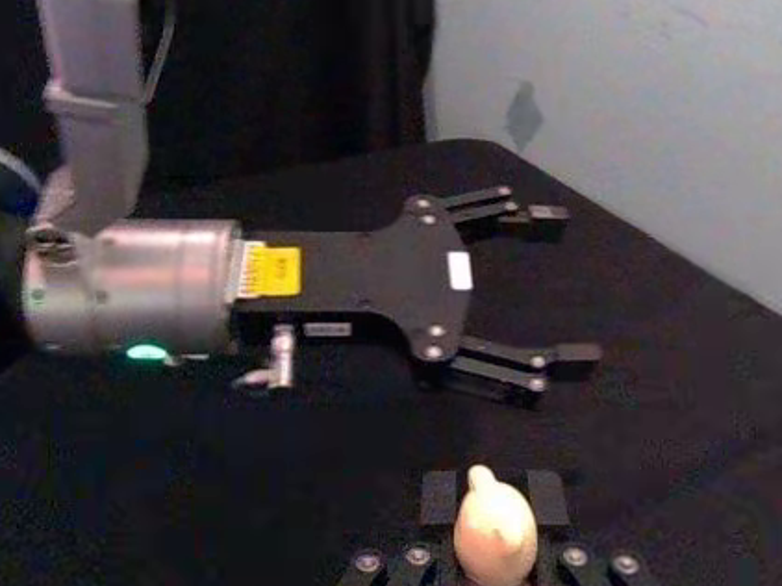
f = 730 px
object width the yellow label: 2.3 cm
